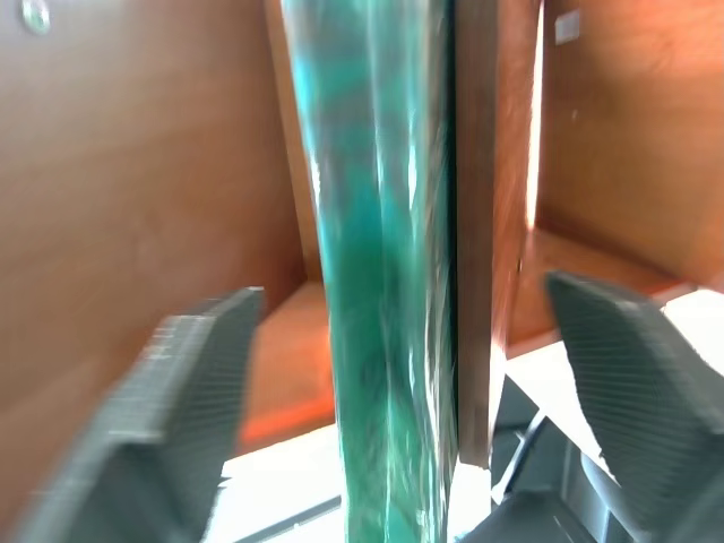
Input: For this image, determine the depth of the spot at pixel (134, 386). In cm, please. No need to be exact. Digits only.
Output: 6
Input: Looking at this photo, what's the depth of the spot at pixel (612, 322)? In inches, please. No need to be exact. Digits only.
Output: 3
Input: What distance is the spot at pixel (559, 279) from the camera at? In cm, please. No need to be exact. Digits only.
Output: 10
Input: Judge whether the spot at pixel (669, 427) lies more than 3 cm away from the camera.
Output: Yes.
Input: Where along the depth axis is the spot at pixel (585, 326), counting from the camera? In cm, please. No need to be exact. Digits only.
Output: 9
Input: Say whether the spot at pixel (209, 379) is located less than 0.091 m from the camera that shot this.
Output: Yes.
